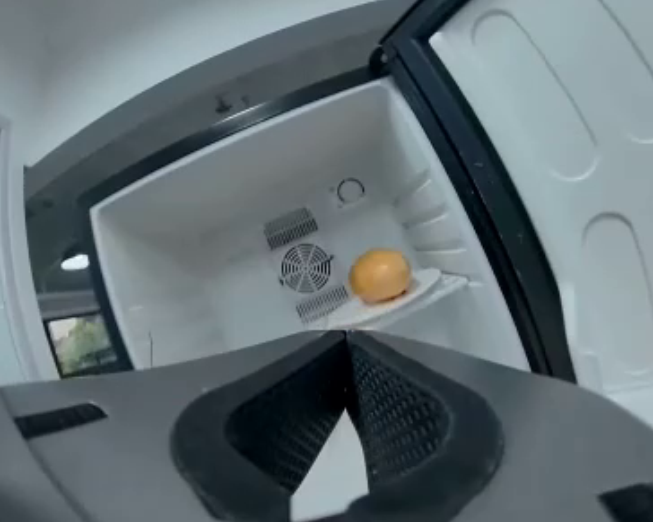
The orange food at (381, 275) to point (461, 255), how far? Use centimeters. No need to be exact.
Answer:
10
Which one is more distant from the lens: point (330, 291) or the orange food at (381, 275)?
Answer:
point (330, 291)
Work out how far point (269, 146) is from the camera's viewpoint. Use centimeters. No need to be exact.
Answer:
28
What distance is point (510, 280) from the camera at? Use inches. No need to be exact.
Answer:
9
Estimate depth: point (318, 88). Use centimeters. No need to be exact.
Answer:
25
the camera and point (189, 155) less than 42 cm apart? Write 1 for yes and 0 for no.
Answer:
1
